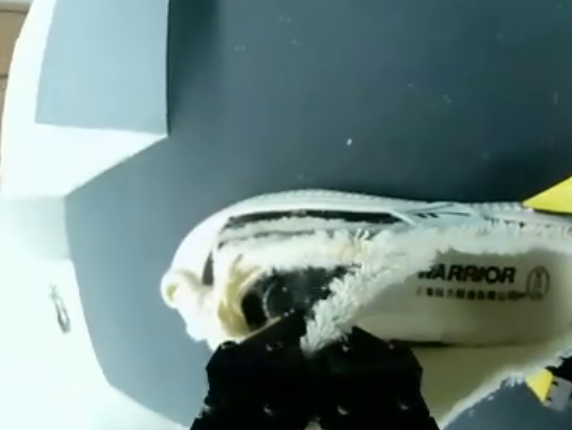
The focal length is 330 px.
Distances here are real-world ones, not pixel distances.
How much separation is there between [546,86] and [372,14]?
122 millimetres

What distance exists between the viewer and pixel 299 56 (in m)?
0.219

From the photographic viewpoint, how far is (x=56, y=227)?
3.776 ft

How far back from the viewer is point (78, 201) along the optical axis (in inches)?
17.87

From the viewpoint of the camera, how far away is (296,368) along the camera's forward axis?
0.260ft

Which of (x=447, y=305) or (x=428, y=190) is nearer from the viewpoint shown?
(x=447, y=305)

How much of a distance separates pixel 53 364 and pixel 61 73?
4.551ft

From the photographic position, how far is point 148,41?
29.1 cm

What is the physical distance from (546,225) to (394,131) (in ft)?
0.347

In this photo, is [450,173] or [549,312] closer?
[549,312]

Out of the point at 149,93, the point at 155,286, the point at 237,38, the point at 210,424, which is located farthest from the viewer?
the point at 155,286

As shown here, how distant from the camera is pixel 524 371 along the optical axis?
10.7cm

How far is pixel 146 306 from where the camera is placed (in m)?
0.354

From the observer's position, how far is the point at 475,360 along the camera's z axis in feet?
0.405

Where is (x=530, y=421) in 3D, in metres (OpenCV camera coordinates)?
(0.160, 0.145, 0.142)

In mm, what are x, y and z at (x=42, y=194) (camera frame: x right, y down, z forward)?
(-427, -28, 457)

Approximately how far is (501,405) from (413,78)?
0.222 m

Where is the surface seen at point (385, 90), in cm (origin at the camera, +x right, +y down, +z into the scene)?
(6.1, -7.7, 18.7)

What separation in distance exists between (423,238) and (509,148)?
89 millimetres

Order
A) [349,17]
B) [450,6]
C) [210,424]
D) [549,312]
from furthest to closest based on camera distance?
1. [349,17]
2. [450,6]
3. [549,312]
4. [210,424]

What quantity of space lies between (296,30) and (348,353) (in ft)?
0.726

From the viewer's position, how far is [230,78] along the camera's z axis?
25.6 cm
